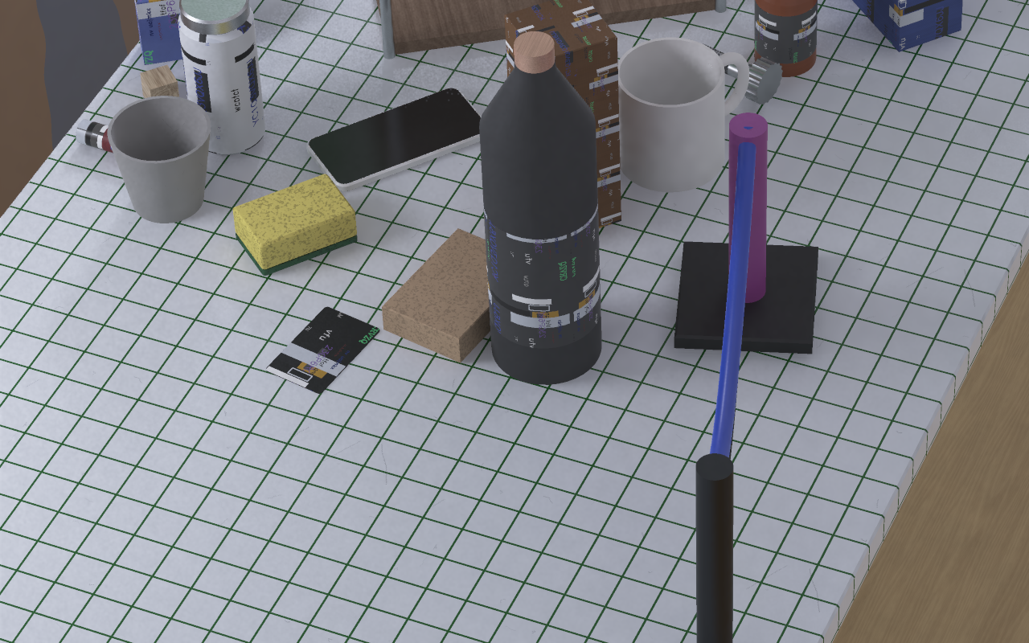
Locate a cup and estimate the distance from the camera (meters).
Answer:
[162, 156], 3.251 meters

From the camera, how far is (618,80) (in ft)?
10.471

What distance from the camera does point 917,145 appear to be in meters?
3.260

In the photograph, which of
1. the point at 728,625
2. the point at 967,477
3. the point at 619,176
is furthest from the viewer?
the point at 967,477

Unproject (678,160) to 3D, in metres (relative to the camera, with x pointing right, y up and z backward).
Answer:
(0.135, 0.133, -3.204)

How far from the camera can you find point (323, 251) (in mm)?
3186

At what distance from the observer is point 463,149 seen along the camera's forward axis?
3.278 meters

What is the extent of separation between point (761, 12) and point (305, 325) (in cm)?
49.1

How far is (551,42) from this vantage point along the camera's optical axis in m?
2.887

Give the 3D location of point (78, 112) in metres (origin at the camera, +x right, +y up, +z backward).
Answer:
(-0.447, 0.215, -3.992)

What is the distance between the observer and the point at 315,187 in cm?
319.7

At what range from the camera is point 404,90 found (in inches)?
131.33

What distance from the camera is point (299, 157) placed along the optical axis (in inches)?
129.04

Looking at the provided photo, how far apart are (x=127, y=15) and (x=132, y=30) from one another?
2.5 centimetres

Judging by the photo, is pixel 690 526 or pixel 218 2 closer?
pixel 690 526

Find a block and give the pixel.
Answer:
[159,83]

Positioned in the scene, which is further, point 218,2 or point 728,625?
point 218,2

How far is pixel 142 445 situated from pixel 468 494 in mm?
262

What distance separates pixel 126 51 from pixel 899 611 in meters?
0.988
